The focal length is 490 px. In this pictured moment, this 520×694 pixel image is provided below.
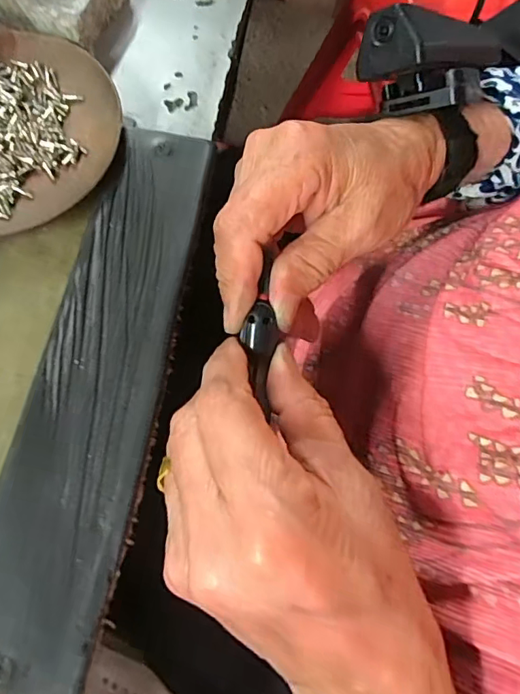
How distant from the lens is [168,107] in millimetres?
234

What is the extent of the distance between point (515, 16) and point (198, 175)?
1.188 ft

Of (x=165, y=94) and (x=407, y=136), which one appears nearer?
(x=407, y=136)

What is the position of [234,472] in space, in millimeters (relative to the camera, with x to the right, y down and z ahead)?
(-11, 32, 157)

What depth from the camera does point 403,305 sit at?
0.876ft

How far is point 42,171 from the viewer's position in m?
0.204

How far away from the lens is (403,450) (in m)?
0.239

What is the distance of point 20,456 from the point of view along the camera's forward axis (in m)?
0.185

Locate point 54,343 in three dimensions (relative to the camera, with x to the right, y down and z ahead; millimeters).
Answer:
(-86, -4, 193)

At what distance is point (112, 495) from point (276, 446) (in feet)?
0.235

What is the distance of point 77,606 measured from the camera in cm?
18.5

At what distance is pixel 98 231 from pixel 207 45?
134mm

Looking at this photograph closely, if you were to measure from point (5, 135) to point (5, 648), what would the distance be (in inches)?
7.89

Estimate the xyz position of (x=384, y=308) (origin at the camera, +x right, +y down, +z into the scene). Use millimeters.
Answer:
(60, -27, 274)

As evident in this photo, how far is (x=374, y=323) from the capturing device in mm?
275

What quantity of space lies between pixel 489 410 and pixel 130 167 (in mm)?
175

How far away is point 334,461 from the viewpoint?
187 mm

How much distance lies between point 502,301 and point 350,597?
0.393 ft

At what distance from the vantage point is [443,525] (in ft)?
0.743

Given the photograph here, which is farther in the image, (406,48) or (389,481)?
(389,481)
